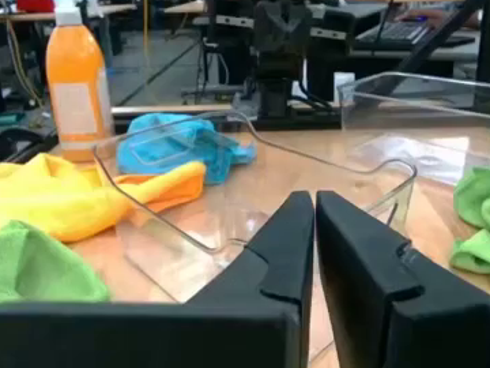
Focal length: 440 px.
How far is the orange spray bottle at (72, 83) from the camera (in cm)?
59.4
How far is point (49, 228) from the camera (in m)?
0.441
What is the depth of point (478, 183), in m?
0.479
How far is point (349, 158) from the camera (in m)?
0.639
